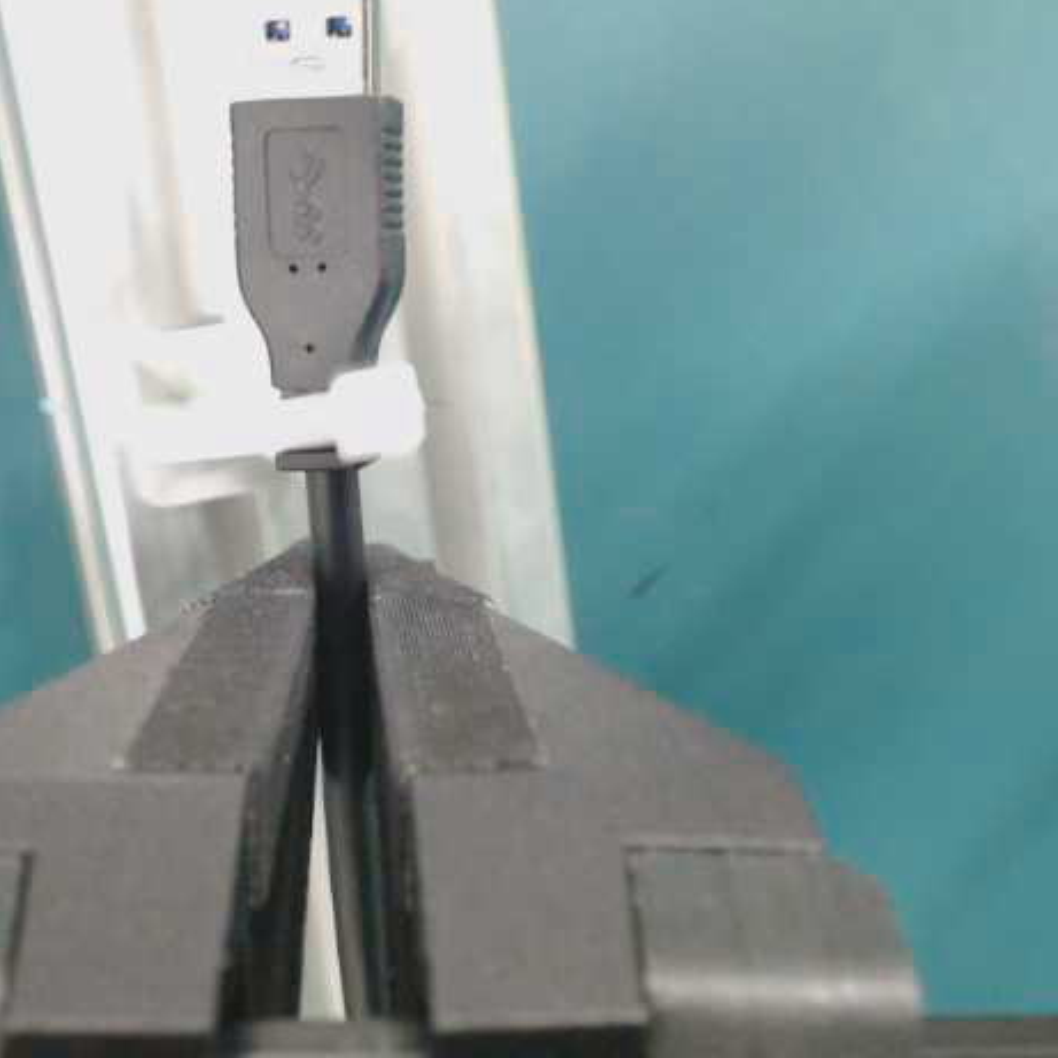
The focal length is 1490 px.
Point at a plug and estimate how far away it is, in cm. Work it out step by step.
Pixel: (320, 232)
Edge pixels: (235, 176), (400, 173)
Apparent size = sqrt((400 - 235)^2 + (176 - 173)^2) = 165 px
Actual size: about 1.3 cm
Distance = focal length * actual size / apparent size = 1490 * 1.3 / 165 = 11.7 cm
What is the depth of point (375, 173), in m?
0.12
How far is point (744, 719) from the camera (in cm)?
24.7
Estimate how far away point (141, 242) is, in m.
0.18
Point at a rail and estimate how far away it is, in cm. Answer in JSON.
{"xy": [455, 301], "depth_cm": 19.6}
